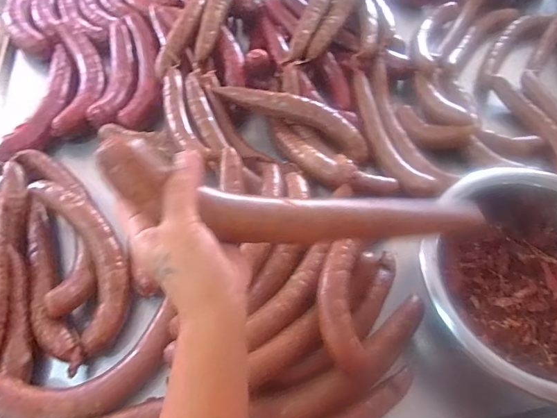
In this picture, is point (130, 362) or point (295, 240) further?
point (130, 362)

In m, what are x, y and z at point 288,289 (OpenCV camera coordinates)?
(0.013, 0.097, 0.489)

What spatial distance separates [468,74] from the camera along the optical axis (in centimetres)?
82.2

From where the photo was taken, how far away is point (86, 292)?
538 mm

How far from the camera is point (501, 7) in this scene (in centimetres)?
91.3

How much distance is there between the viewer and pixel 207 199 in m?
0.30

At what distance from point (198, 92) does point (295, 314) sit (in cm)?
40.7

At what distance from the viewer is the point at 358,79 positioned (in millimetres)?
745

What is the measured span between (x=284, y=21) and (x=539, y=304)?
64.1 centimetres

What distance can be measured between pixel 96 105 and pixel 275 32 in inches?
13.37

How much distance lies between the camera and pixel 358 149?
66.8 centimetres

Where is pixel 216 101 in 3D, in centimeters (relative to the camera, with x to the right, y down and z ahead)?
(-9.9, -17.6, 69.8)

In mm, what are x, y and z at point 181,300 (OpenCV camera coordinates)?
(-63, 61, 276)

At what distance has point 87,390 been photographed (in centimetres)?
45.7

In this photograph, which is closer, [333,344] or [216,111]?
[333,344]

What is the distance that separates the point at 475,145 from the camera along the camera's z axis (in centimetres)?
66.9

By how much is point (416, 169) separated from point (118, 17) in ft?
2.20

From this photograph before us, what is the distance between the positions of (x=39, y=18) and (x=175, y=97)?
40.6cm

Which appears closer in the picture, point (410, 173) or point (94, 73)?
point (410, 173)

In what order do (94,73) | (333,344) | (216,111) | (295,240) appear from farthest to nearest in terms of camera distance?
1. (94,73)
2. (216,111)
3. (333,344)
4. (295,240)

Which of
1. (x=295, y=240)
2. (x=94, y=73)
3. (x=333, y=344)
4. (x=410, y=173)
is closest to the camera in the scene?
(x=295, y=240)

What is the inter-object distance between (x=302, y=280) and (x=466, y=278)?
216 millimetres

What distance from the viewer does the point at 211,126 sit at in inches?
26.16
